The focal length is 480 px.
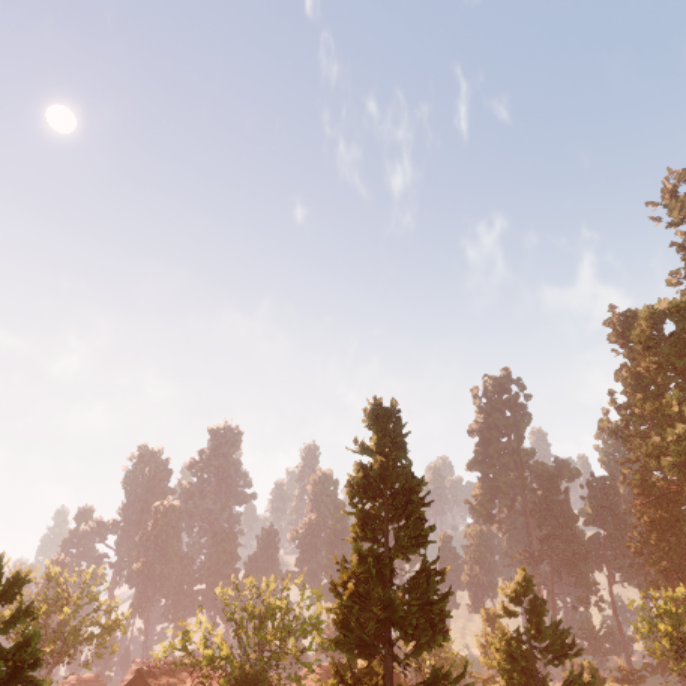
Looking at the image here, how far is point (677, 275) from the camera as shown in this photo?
51615mm

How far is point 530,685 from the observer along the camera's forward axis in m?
29.6

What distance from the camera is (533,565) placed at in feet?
230

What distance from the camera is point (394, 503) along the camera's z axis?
26.7 metres

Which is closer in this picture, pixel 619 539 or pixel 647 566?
pixel 647 566

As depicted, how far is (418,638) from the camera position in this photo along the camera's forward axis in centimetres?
2479

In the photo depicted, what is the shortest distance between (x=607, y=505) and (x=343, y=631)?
62.2 meters

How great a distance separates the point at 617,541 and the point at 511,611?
144ft

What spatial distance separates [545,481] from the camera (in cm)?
7281

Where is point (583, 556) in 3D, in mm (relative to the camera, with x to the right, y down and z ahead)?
(35548, 31677, 64449)

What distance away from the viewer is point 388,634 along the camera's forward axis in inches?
943

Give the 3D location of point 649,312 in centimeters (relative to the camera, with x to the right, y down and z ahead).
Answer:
(2918, -263, 4327)

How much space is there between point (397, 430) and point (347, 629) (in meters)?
11.3

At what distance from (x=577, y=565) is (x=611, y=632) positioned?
11.0 metres

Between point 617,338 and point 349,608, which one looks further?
point 617,338

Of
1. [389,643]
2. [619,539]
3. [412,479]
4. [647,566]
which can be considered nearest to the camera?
[389,643]

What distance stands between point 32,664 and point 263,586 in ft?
60.0

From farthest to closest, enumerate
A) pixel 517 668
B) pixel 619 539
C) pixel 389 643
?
pixel 619 539, pixel 517 668, pixel 389 643

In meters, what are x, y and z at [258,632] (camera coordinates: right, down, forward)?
(-5.53, 19.63, 31.02)

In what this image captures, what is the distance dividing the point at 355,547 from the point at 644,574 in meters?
56.1

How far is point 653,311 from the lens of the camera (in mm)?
43117

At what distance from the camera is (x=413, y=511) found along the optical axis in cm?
2543
